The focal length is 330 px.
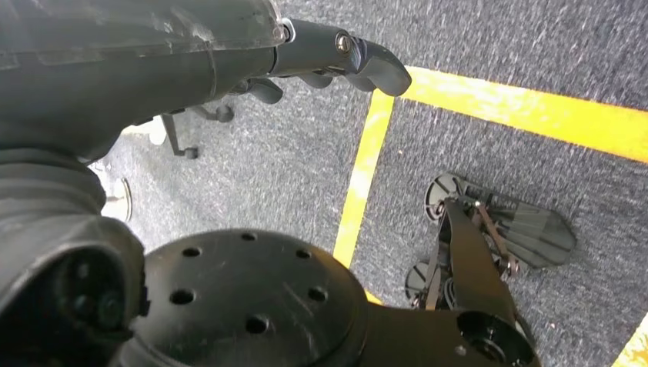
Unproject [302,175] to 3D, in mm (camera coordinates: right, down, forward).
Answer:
(-59, -23, 900)

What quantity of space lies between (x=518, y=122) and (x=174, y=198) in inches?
57.81

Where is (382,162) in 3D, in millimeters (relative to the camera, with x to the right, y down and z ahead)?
(121, -43, 688)

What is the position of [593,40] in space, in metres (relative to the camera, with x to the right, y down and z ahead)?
(0.348, -0.185, 0.427)

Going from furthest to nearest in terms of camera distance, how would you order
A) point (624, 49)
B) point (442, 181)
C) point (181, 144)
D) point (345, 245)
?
point (181, 144)
point (345, 245)
point (442, 181)
point (624, 49)

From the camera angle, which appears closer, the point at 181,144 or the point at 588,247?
the point at 588,247

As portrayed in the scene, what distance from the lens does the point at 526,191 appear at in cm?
49.4

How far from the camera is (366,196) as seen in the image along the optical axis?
74.3 centimetres

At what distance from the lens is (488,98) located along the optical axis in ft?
1.713

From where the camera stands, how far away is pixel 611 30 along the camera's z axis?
415 mm

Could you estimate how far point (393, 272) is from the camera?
0.709 metres

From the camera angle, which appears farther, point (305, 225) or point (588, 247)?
point (305, 225)

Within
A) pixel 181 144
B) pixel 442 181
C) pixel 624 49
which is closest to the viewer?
pixel 624 49

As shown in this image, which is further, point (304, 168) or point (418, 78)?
point (304, 168)

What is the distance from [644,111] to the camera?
0.400m

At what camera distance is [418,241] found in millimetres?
656

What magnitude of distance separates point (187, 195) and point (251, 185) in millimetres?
520

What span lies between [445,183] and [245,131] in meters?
0.694

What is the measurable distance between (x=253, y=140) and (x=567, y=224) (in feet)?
2.717

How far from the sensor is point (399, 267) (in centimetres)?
69.6

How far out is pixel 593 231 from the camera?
442 millimetres

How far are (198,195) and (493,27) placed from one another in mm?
1208

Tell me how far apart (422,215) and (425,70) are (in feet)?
0.876
